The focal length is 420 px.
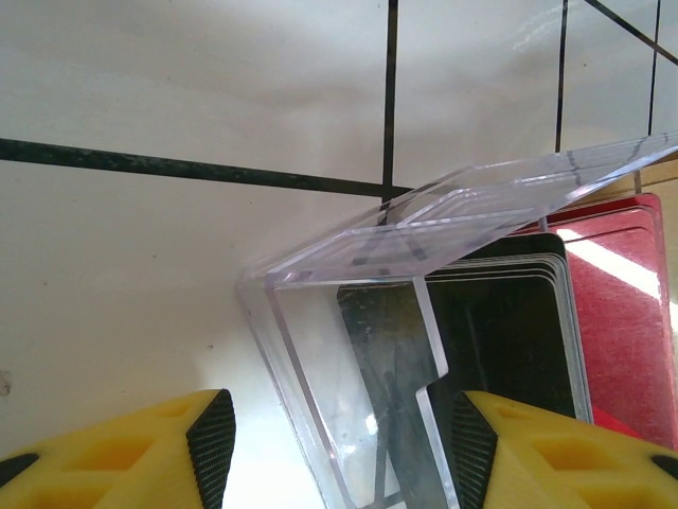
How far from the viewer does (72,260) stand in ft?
0.279

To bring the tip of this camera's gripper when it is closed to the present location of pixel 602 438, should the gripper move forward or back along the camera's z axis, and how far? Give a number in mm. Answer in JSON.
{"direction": "back", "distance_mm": 26}

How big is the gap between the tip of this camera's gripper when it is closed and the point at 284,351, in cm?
2.7

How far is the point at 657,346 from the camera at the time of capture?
0.101 metres

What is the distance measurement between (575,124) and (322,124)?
0.142m

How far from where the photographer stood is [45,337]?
0.273ft

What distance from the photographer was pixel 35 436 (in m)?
0.083

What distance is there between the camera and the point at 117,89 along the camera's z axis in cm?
8.8

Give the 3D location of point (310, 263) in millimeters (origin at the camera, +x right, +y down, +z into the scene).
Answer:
(-7, 2, 110)

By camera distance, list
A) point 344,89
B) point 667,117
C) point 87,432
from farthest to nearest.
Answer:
point 667,117 → point 344,89 → point 87,432

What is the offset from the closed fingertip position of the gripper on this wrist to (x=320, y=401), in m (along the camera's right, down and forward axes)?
(-0.006, 0.008, 0.028)

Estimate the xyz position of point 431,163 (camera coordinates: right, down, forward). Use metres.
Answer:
(0.032, -0.032, 0.142)

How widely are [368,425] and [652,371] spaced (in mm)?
78

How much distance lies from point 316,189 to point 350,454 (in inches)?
3.20

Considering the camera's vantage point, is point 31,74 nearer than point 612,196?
Yes

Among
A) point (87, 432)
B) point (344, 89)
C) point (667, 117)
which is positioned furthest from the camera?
point (667, 117)

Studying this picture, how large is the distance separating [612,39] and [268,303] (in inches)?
8.75

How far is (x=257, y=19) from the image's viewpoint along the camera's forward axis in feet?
0.342

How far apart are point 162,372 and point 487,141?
0.444ft

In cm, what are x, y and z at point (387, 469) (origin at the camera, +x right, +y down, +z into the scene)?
(1.7, 7.0, 13.8)

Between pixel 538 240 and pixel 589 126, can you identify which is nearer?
pixel 538 240

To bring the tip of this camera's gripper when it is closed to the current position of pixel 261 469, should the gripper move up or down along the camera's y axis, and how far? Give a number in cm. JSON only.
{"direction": "down", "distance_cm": 2.3}

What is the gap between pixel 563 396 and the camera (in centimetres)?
9.1

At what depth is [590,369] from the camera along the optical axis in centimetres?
10.7

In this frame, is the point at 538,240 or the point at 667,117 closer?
the point at 538,240

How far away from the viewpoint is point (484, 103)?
15.6 cm

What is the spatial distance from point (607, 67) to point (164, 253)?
229mm
